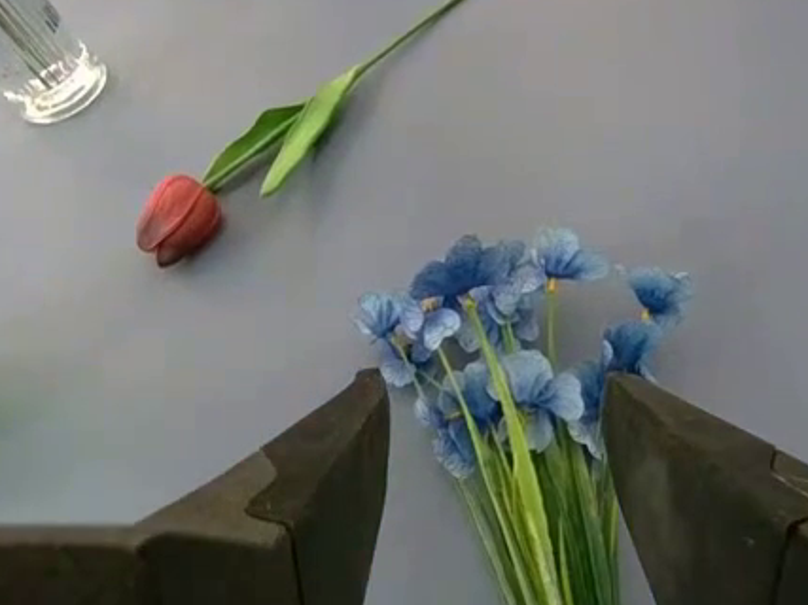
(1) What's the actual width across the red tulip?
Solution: 0.043 meters
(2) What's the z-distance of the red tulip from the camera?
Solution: 0.301 meters
